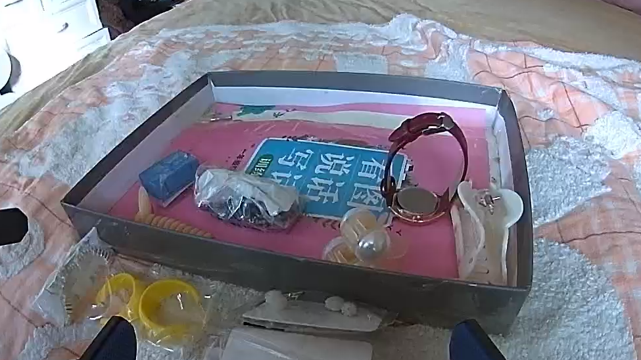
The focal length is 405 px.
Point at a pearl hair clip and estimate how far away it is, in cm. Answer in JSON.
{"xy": [310, 310], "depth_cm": 19.6}
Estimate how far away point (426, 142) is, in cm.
32.3
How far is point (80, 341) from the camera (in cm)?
21.3
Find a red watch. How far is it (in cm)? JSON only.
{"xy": [421, 170], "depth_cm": 29.4}
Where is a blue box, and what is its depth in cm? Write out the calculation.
Location: (168, 175)
Edge pixels: (147, 194), (194, 157)
Size in the image = sqrt((194 - 147)^2 + (194 - 157)^2) = 60 px
Physical size ≈ 4.6 cm
Distance = focal length * physical size / size in the image = 405 * 4.6 / 60 = 31.0 cm
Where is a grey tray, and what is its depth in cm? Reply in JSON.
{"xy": [296, 267], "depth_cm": 20.1}
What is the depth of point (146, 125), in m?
0.343
